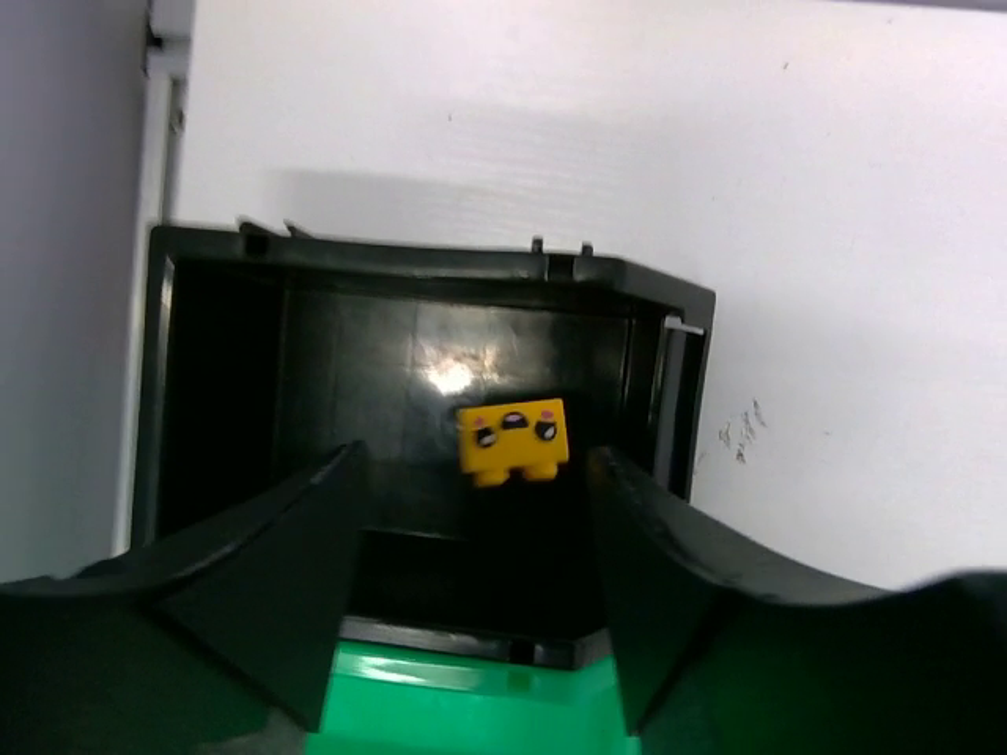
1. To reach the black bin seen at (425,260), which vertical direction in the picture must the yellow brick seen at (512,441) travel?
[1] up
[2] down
1
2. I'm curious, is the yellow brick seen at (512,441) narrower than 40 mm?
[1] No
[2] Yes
2
